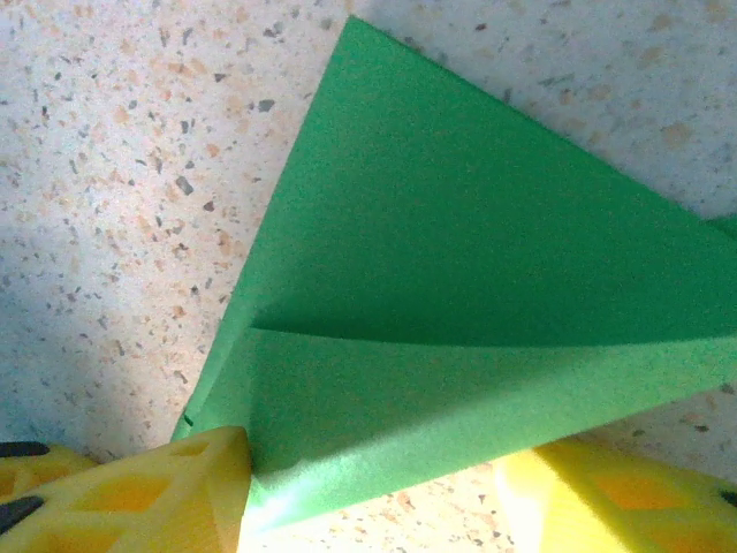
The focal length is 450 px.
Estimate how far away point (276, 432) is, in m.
0.094
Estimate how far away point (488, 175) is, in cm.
7.1
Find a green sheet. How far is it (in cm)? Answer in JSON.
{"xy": [462, 294], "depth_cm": 7.6}
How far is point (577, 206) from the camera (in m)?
0.067
